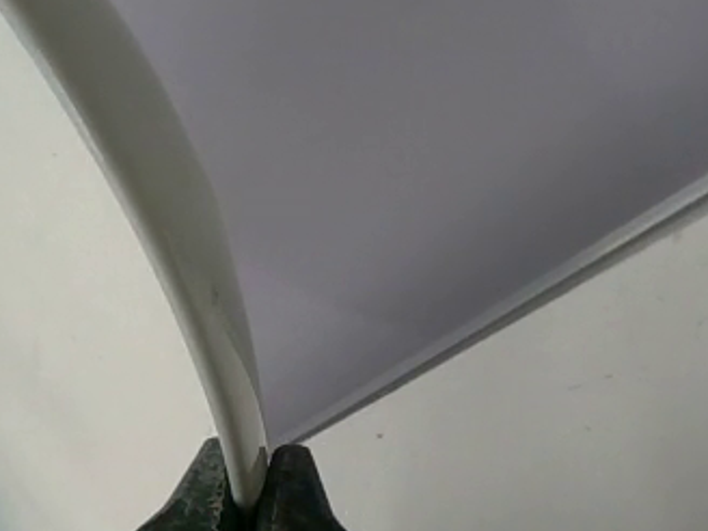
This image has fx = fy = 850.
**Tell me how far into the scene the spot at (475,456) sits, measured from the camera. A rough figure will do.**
44 cm

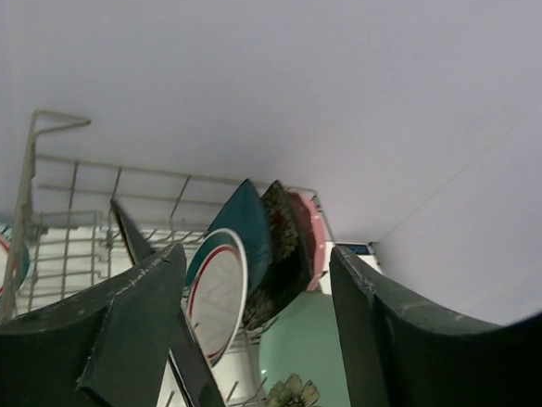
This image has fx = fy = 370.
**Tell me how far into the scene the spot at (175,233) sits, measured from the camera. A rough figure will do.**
70 cm

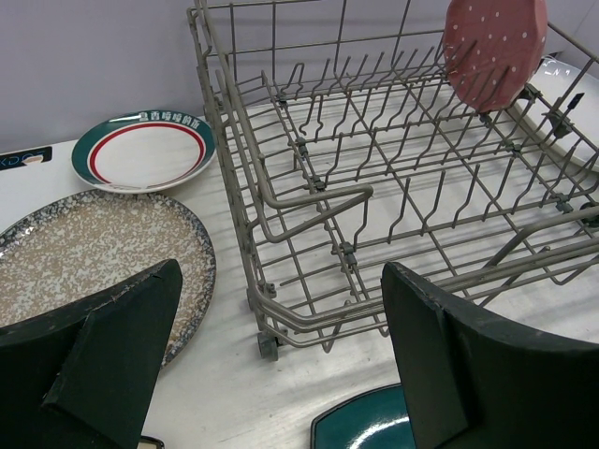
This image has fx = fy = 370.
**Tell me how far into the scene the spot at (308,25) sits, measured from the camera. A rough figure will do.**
56 cm

